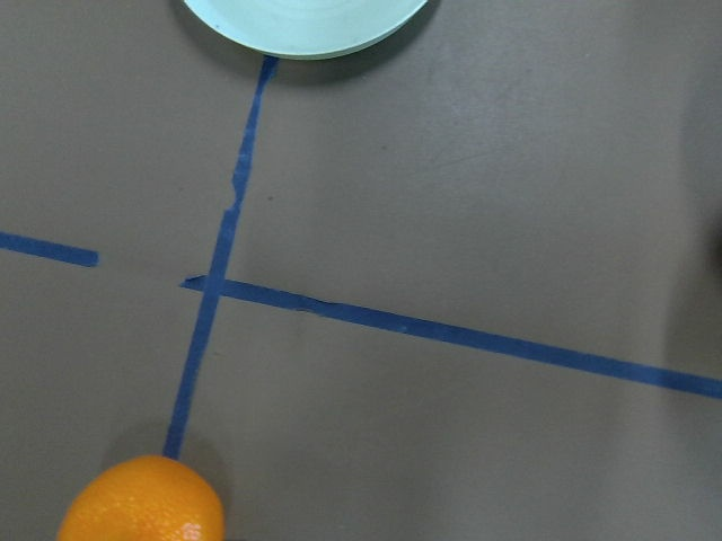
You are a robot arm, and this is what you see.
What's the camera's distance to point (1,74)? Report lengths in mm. 335
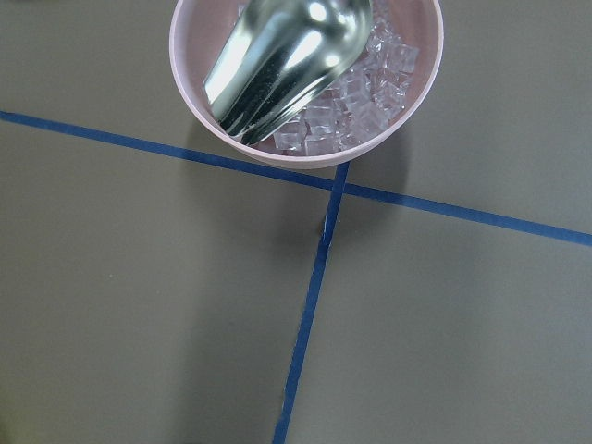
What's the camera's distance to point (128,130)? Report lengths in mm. 412
